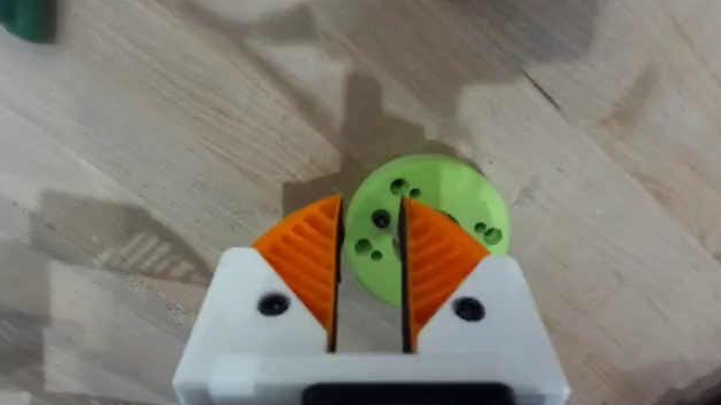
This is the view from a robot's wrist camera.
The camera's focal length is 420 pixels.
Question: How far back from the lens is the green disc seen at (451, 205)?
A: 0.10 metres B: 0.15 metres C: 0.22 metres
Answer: C

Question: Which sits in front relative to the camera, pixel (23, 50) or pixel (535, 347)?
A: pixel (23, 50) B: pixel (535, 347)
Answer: B

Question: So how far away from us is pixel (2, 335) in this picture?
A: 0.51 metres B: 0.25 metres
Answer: B

